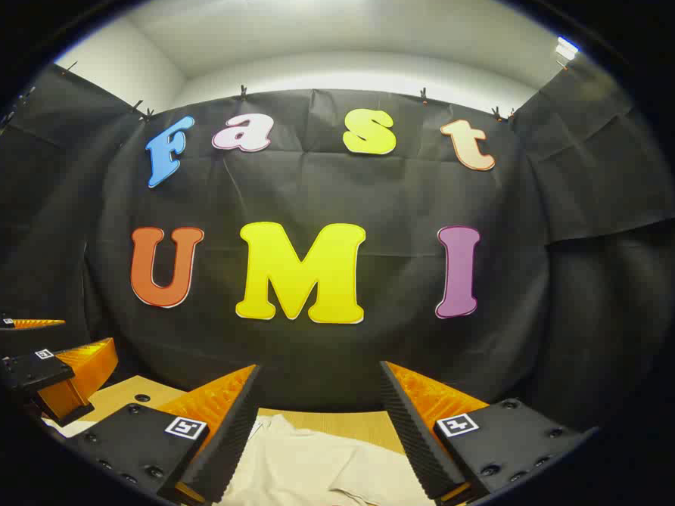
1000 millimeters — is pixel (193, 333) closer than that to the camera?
yes
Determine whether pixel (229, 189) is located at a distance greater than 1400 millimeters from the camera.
no
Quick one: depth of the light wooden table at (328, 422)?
~525 millimeters
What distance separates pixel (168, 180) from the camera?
~661 millimeters
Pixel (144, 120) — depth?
~688 millimeters
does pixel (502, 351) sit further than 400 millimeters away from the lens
yes
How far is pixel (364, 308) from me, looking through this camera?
~637 millimeters
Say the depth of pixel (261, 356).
~599 millimeters
